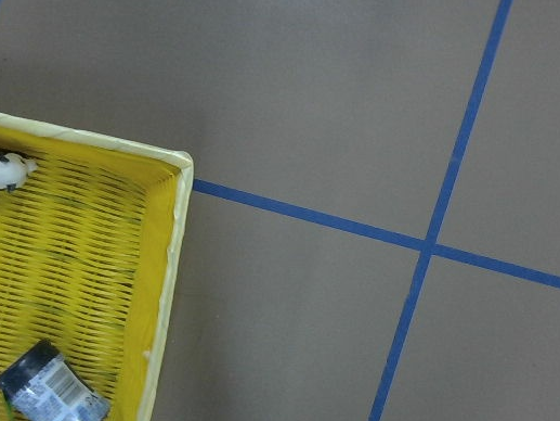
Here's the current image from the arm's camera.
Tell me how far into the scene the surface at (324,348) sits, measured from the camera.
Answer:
42.8cm
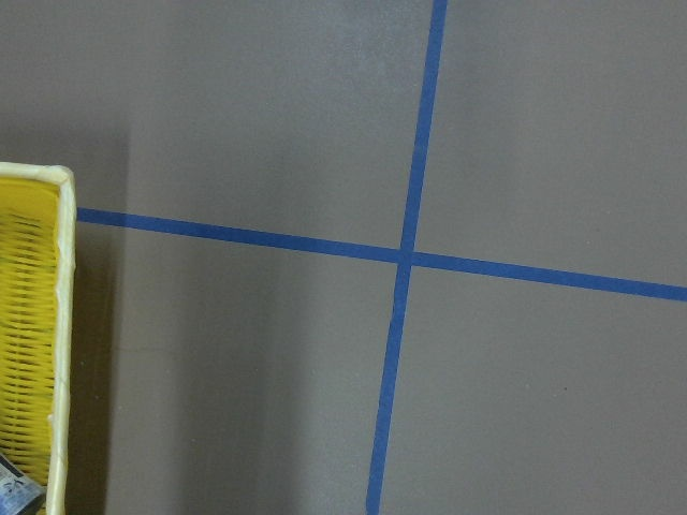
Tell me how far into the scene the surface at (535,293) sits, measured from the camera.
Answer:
35.7cm
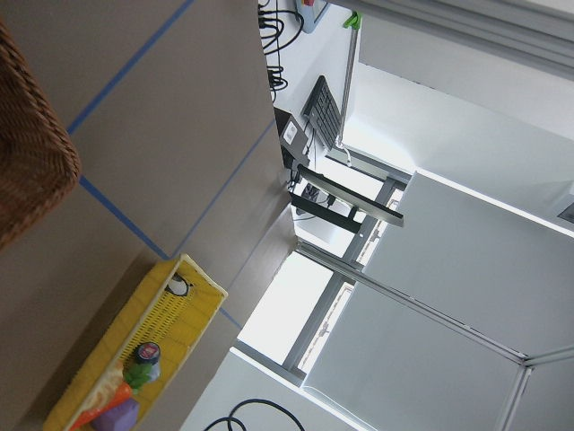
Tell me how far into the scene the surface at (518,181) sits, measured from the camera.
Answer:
273.6cm
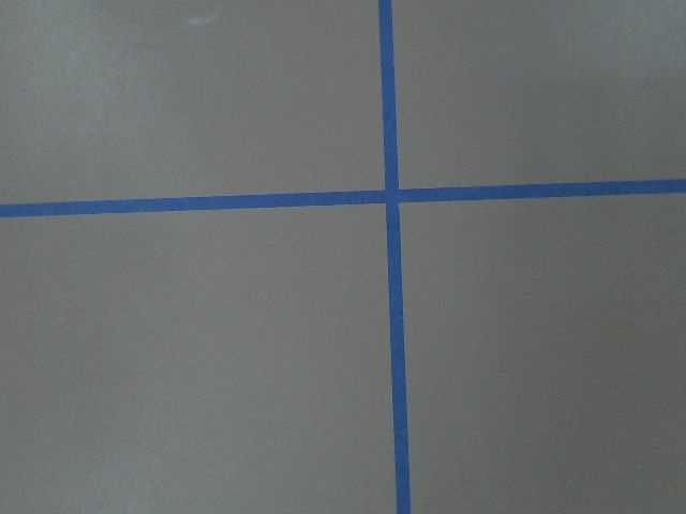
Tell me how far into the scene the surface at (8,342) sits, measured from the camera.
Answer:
37.6cm
